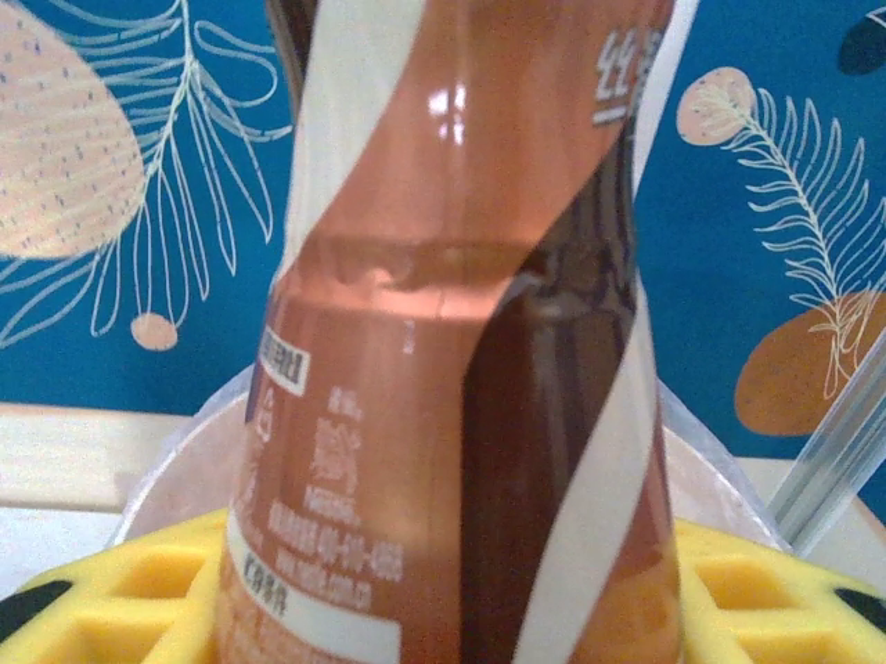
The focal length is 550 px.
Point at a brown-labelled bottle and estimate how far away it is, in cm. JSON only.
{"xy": [450, 498], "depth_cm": 5.3}
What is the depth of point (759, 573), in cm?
6.6
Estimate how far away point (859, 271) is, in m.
0.426
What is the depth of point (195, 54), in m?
0.329
